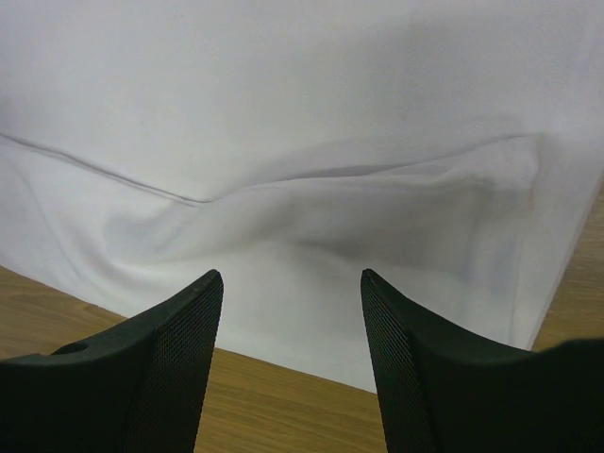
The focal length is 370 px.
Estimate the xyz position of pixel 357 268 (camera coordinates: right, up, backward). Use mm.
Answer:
(25, -19, -174)

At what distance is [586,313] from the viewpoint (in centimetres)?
14.1

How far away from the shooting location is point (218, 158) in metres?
0.180

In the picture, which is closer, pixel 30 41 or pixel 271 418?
pixel 30 41

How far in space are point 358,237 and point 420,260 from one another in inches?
1.13

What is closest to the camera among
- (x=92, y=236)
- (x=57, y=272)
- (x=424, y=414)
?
(x=424, y=414)

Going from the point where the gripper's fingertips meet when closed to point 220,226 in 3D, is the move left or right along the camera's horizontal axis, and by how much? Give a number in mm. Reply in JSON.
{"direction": "left", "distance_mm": 37}

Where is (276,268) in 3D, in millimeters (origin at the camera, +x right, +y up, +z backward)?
(-14, -21, -192)

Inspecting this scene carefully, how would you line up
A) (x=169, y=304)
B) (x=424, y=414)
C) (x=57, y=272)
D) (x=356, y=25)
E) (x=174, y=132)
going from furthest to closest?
(x=57, y=272), (x=174, y=132), (x=356, y=25), (x=169, y=304), (x=424, y=414)

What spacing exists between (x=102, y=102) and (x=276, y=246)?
0.396 ft

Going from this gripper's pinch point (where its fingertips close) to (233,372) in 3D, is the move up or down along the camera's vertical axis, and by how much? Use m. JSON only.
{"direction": "down", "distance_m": 0.074}

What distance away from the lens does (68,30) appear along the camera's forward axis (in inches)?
7.29

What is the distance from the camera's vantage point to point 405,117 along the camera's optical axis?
140 mm

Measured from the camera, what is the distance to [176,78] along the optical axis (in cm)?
17.2

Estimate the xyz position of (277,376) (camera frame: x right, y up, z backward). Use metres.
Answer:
(-0.016, -0.090, -0.225)

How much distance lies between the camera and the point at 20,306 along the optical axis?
0.321 m

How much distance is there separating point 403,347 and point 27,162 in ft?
0.848

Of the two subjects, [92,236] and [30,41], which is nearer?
[30,41]

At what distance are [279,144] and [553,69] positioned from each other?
103mm

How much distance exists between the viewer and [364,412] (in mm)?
208

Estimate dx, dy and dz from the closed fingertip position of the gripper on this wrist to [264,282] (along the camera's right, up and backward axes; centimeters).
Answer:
(-1.5, -0.9, -5.0)

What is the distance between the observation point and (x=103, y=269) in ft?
0.787

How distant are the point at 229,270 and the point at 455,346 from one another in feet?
0.492

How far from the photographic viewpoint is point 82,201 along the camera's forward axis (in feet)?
0.746

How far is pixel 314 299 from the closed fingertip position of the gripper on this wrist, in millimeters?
46

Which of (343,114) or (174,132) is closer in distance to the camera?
(343,114)

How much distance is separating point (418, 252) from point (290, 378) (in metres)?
0.117
